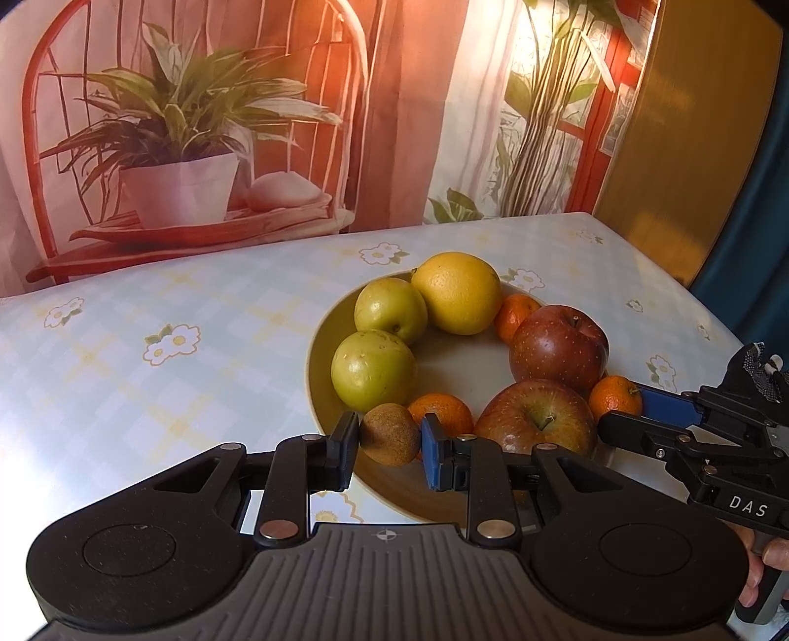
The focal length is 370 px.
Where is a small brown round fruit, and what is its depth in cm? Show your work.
Pixel: (390, 437)
Opposite edges: (389, 403), (389, 465)
Size in pixels = 465 - 403 = 62 px
Physical size ≈ 2.6 cm
Depth = focal length * physical size / size in pixels = 370 * 2.6 / 62 = 15.5 cm
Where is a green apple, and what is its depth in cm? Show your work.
Pixel: (374, 368)
Opposite edges: (331, 378), (415, 360)
Size in pixels = sqrt((415 - 331)^2 + (378 - 360)^2) = 86 px
Physical size ≈ 4.5 cm
Depth = focal length * physical size / size in pixels = 370 * 4.5 / 86 = 19.4 cm
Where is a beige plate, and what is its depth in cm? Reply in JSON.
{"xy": [469, 368], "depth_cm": 23.8}
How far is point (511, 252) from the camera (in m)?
0.37
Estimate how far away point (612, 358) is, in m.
0.27
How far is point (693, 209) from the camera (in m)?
0.53
